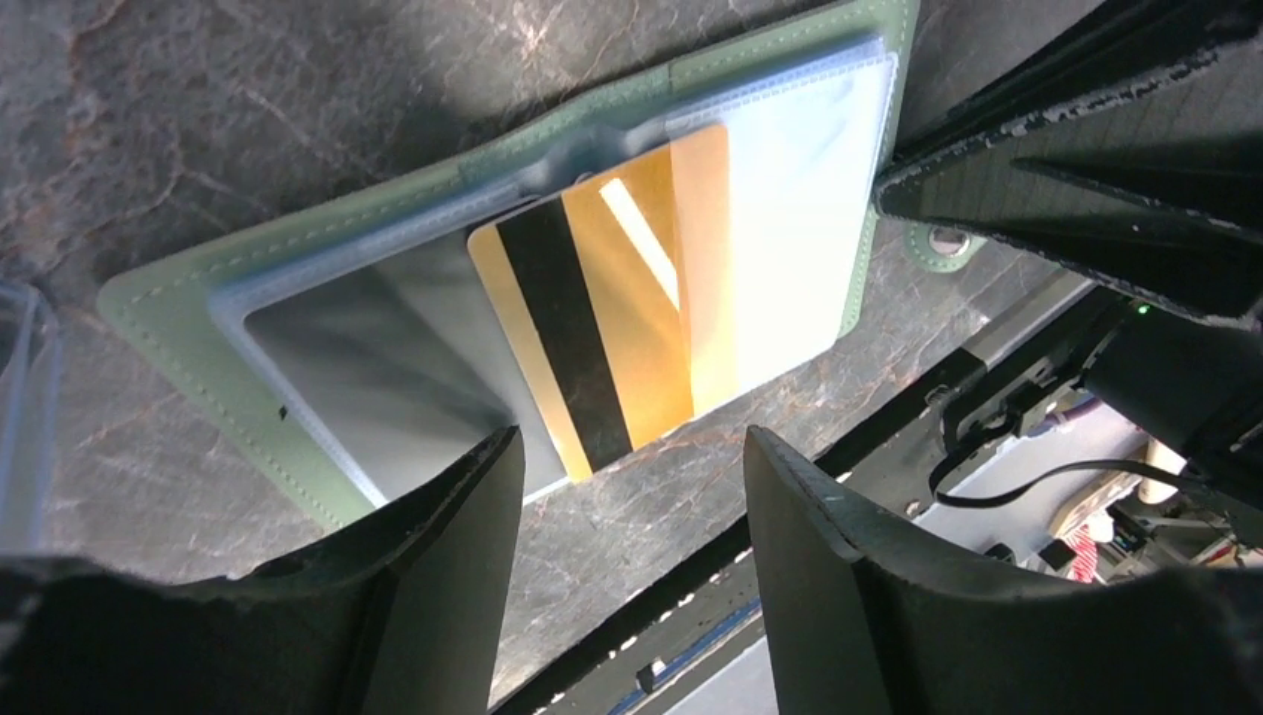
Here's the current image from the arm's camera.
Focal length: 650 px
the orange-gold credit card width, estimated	5.3 cm
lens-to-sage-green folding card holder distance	10.5 cm
